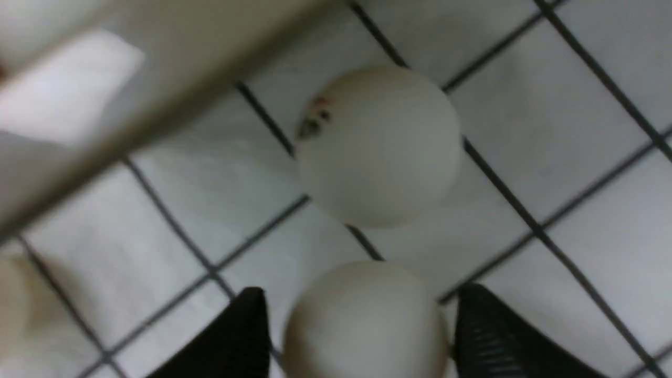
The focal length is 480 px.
Using depth, how far is pixel [247, 274] from pixel [593, 92] (centimeters)? No need to be exact.
=> 11 centimeters.
Would you say pixel [60, 220] lies more than 30 centimeters from where the camera is?
=> No.
i need the depth for pixel [247, 274]
Answer in centimeters. No need to be exact.
=> 14 centimeters.
Tell me the distance from the viewpoint to pixel [315, 54]. Answer in centimeters. No need to be exact.
=> 14 centimeters.
